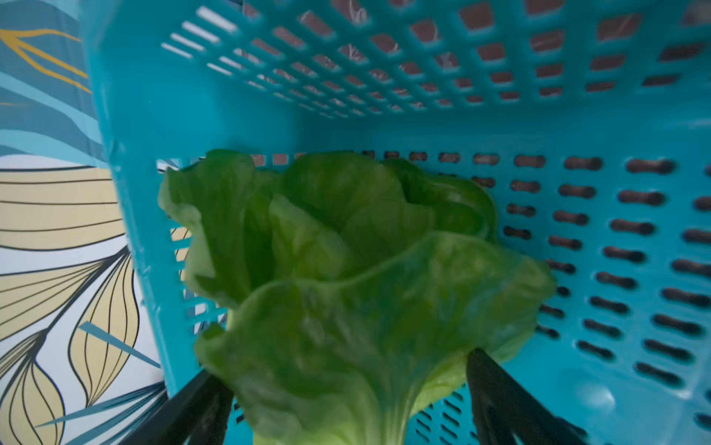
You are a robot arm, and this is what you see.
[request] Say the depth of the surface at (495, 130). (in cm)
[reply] 9.9 cm
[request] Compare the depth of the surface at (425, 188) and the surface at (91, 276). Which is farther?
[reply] The surface at (91, 276)
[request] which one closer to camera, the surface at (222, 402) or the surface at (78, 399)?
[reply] The surface at (222, 402)
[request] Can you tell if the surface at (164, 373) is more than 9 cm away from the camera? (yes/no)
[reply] Yes
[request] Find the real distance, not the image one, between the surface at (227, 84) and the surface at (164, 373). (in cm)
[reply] 14.6 cm
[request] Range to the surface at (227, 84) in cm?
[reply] 11.1 cm
